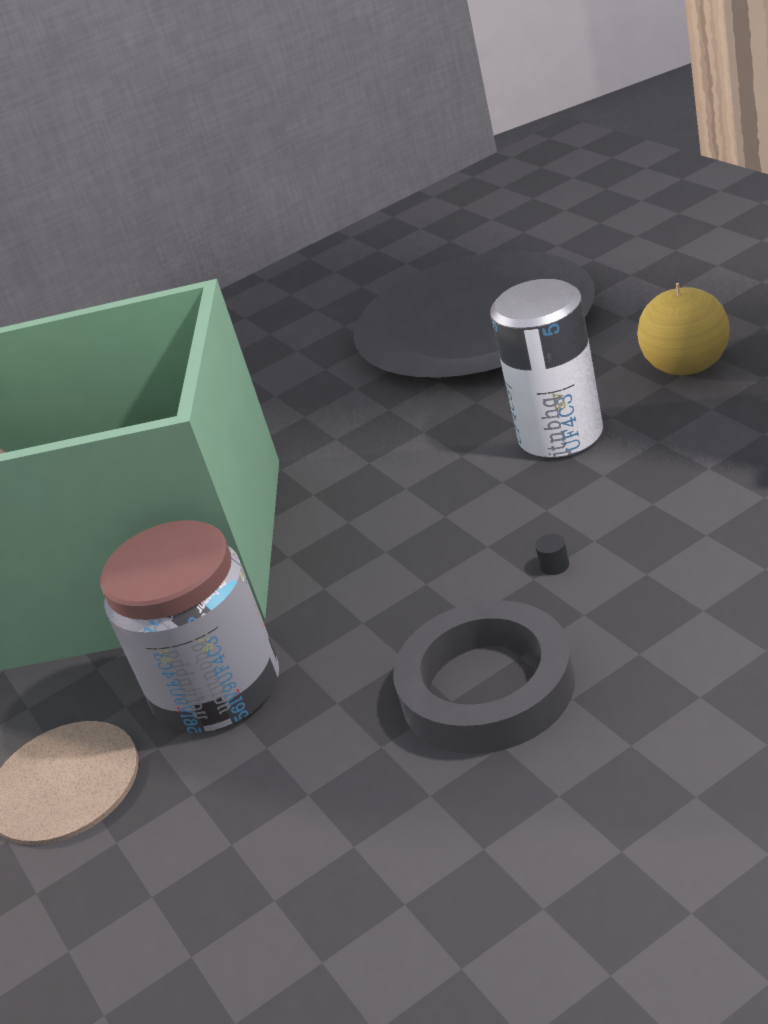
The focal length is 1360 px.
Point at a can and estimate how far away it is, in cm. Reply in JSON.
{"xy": [547, 367], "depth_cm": 98.0}
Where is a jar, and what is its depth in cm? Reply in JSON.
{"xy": [189, 626], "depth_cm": 82.5}
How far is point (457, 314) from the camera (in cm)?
124.2
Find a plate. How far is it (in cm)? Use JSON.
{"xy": [453, 312], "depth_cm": 124.7}
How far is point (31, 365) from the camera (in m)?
1.055
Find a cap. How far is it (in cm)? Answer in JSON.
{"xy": [552, 554], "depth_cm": 91.4}
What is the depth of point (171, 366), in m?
1.058
